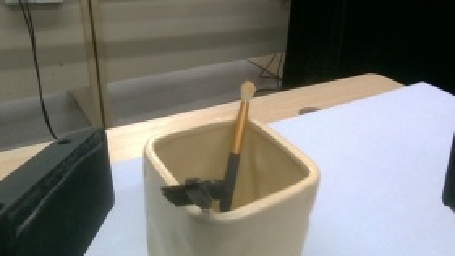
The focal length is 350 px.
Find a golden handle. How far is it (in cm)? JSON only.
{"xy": [238, 138], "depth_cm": 23.2}
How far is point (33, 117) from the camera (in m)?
1.530
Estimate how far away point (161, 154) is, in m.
0.214
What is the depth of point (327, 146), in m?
0.422
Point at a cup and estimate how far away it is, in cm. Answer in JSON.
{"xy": [232, 237], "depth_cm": 16.5}
